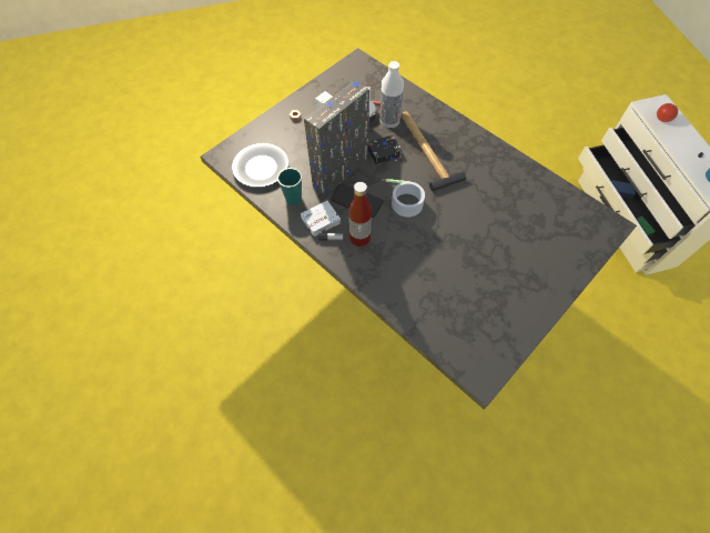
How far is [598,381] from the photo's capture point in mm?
2037

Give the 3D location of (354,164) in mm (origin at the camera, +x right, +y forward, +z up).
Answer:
(-2, 1478, 308)

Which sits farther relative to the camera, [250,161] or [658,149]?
[658,149]

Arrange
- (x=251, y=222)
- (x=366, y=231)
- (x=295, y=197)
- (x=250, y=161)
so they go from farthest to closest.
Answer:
(x=251, y=222) > (x=250, y=161) > (x=295, y=197) > (x=366, y=231)

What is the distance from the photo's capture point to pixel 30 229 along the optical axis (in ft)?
7.942

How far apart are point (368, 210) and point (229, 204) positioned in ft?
4.657

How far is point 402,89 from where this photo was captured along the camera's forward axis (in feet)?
4.831

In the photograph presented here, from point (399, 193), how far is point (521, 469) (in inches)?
47.10

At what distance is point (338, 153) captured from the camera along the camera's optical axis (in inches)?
53.78

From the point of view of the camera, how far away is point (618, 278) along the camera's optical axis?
2.269m

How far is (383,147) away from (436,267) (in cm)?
43.4

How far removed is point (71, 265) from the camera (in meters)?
2.319

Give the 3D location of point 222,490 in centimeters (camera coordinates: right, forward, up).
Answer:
(-50.3, 184.6, -84.7)

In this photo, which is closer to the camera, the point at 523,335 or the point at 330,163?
the point at 523,335

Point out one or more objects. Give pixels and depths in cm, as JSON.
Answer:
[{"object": "box", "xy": [337, 137], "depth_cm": 130.8}, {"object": "cup", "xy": [291, 179], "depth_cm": 141.9}, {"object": "bottle", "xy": [359, 217], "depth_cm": 125.0}]

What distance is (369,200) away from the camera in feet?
4.728

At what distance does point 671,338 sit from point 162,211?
96.68 inches

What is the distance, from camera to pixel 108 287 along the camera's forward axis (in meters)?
2.264
